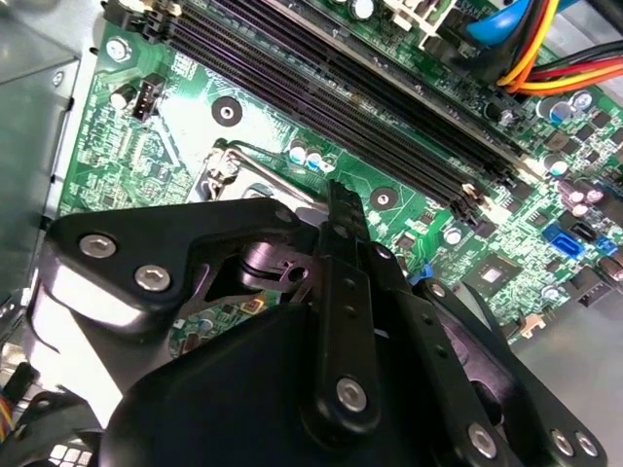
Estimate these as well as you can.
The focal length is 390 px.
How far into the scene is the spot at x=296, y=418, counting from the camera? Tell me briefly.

Approximately 2.5 in.

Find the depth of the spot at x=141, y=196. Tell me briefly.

6.7 in, roughly.

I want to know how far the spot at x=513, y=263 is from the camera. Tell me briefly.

The depth is 7.3 in.

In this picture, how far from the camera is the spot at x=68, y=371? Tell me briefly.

2.9 in from the camera.

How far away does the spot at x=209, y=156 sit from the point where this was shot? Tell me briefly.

The spot at x=209, y=156 sits about 6.2 in away.

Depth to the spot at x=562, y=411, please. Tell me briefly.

Maybe 3.5 in.

